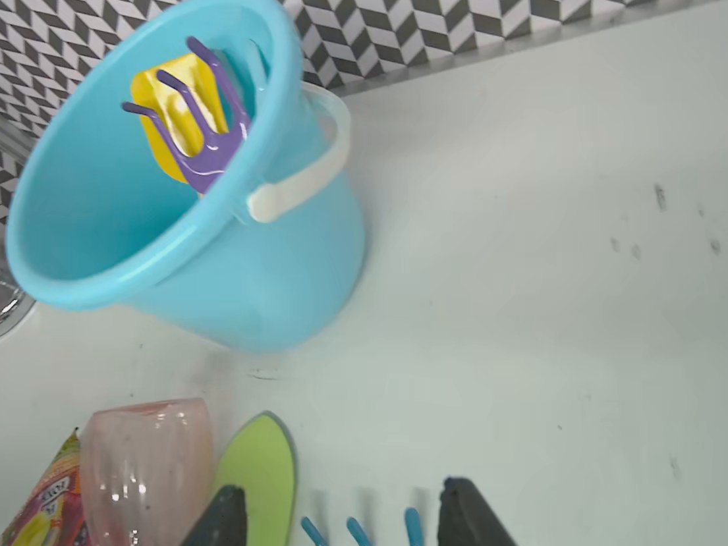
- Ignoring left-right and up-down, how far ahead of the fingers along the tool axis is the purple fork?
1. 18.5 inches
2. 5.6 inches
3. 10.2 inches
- 3. 10.2 inches
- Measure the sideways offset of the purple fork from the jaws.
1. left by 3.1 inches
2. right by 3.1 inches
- 1. left by 3.1 inches
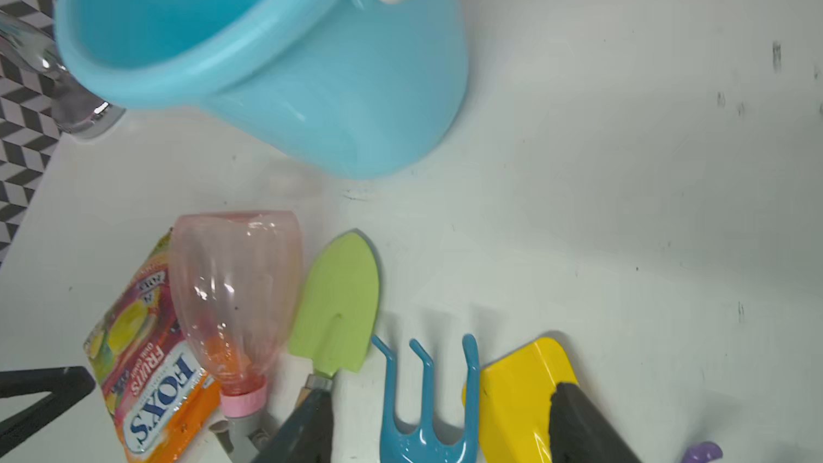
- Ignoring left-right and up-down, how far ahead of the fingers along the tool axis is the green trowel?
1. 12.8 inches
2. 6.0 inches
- 2. 6.0 inches
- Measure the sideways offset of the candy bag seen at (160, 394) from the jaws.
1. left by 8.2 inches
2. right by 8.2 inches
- 1. left by 8.2 inches
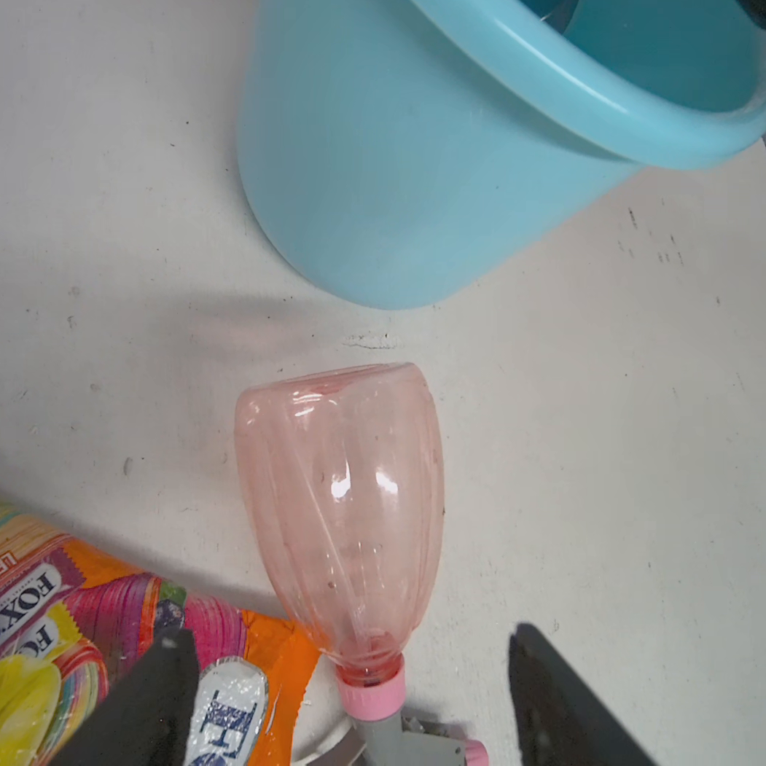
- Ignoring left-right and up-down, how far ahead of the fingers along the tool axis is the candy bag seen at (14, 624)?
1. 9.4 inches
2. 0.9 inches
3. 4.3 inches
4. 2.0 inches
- 4. 2.0 inches
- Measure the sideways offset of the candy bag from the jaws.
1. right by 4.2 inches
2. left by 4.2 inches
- 2. left by 4.2 inches
